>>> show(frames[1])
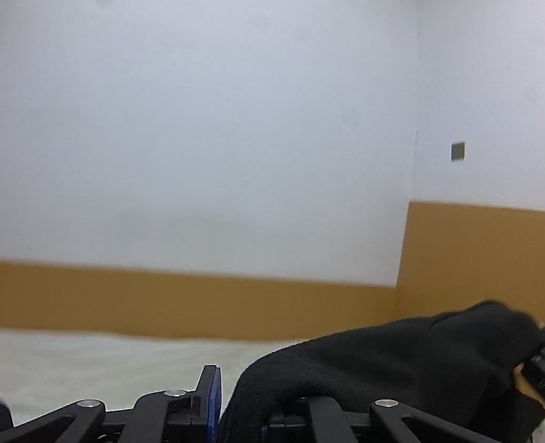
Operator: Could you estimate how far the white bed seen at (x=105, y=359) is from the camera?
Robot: Approximately 90.5cm
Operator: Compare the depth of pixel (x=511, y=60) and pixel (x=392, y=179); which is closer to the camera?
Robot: Pixel (x=511, y=60)
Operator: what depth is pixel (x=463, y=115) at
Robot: Approximately 128.9cm
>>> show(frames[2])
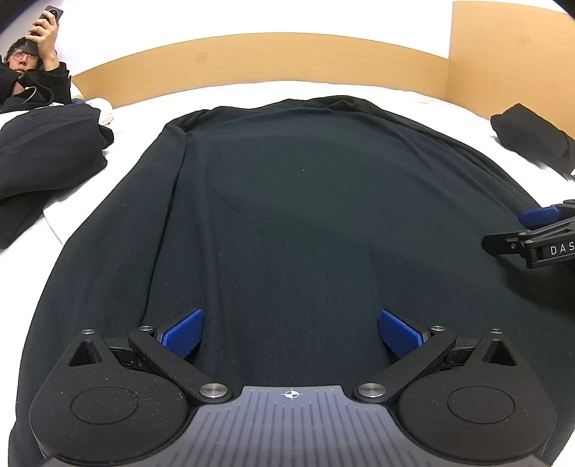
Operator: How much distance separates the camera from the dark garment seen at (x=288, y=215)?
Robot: Approximately 21.0cm
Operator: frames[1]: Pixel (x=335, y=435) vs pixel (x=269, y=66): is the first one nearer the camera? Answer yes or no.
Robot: Yes
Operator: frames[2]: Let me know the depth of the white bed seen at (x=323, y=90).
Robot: Approximately 73.0cm
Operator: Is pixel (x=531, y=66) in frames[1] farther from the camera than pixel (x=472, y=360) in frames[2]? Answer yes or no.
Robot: Yes
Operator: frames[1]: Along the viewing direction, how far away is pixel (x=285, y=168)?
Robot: Approximately 129.6cm
